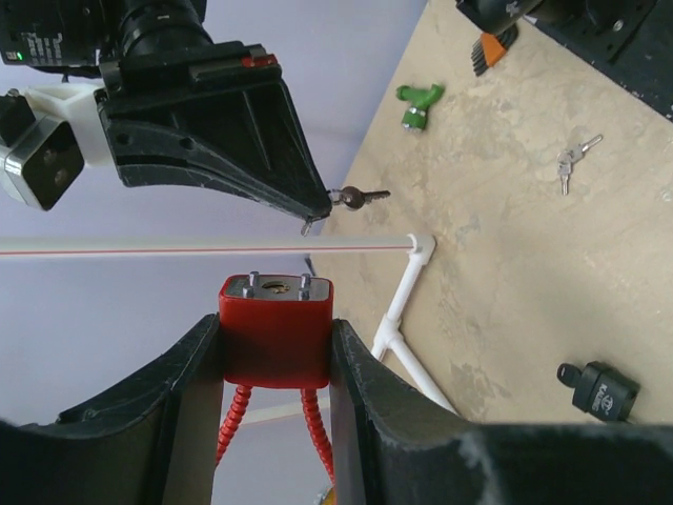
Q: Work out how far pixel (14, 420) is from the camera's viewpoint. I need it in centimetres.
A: The depth is 69.0 cm.
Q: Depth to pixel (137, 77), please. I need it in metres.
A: I'd say 0.223 m.
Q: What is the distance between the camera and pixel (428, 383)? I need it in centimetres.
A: Looks like 75.7 cm.
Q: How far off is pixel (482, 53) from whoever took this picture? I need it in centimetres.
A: The depth is 67.4 cm.
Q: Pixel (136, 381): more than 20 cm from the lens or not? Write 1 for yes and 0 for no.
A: 0
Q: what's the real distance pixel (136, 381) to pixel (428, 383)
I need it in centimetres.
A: 72.1 cm
